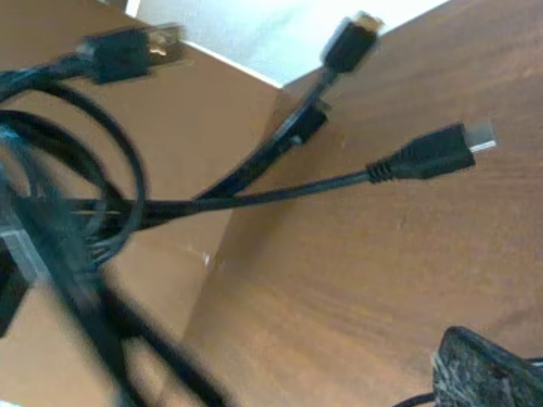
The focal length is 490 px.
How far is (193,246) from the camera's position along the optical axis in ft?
3.391

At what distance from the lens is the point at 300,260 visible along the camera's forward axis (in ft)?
2.302

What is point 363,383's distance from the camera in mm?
493

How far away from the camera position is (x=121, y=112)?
3.196ft

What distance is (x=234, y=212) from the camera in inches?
41.05

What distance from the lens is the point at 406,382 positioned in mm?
445

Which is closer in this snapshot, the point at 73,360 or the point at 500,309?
the point at 500,309

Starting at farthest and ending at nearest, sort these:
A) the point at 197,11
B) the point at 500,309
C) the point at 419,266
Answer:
the point at 197,11 > the point at 419,266 > the point at 500,309

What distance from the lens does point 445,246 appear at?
0.469 metres

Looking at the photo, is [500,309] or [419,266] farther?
[419,266]

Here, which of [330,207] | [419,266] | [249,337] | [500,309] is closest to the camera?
[500,309]

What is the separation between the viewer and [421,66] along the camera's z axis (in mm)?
623

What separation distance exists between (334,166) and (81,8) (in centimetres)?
64.2

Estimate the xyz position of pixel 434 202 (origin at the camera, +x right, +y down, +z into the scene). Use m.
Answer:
(0.157, -0.002, 0.504)

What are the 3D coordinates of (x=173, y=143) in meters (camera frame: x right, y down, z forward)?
(-0.210, -0.128, 1.015)

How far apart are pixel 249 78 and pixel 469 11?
575 mm

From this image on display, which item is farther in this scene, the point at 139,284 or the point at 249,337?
the point at 139,284

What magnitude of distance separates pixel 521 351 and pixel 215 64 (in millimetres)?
850

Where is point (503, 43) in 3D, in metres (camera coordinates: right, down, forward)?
(0.225, -0.158, 0.507)

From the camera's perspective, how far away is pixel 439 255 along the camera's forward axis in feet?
1.549

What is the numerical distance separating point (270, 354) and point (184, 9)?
2.068ft

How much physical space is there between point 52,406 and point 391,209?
0.788 meters

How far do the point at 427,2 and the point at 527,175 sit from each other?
0.325 metres
